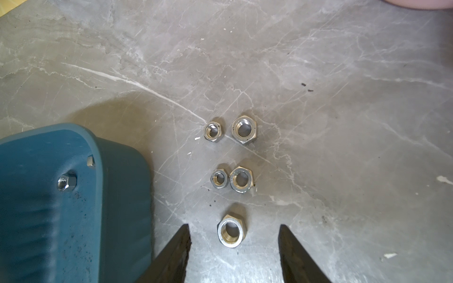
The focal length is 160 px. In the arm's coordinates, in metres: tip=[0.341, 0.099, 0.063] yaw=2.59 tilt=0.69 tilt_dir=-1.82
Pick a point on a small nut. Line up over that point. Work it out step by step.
Small nut: at (241, 189)
Spot straight below the gripper: (247, 211)
Gap right in the picture ≈ -0.003 m
Gap up in the picture ≈ 0.019 m
Picture right, in the arm's axes = (cos(yaw), sin(yaw)) = (cos(2.59), sin(2.59)) = (-0.852, 0.524)
Picture up, in the arm's axes = (-sin(yaw), cos(yaw)) = (-0.524, -0.852)
Move = gap right × picture right + gap up × picture up = -0.003 × (-0.852, 0.524) + 0.019 × (-0.524, -0.852) = (-0.007, -0.018) m
New position = tip + move = (0.341, 0.099) + (-0.007, -0.018) = (0.334, 0.081) m
Length of the move = √((-0.007)² + (-0.018)²) = 0.019 m
Lined up to begin with (within 0.02 m)? 0.019 < 0.02, so yes
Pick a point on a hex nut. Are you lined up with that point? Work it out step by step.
Hex nut: at (66, 183)
Spot straight below the gripper: (247, 211)
Gap right in the picture ≈ -0.220 m
Gap up in the picture ≈ 0.021 m
Picture right, in the arm's axes = (cos(yaw), sin(yaw)) = (cos(2.59), sin(2.59)) = (-0.852, 0.524)
Picture up, in the arm's axes = (-sin(yaw), cos(yaw)) = (-0.524, -0.852)
Move = gap right × picture right + gap up × picture up = -0.220 × (-0.852, 0.524) + 0.021 × (-0.524, -0.852) = (0.176, -0.133) m
New position = tip + move = (0.341, 0.099) + (0.176, -0.133) = (0.517, -0.034) m
Length of the move = √(0.176² + (-0.133)²) = 0.221 m
Lined up (within 0.02 m)? 0.221 ≥ 0.02, so no
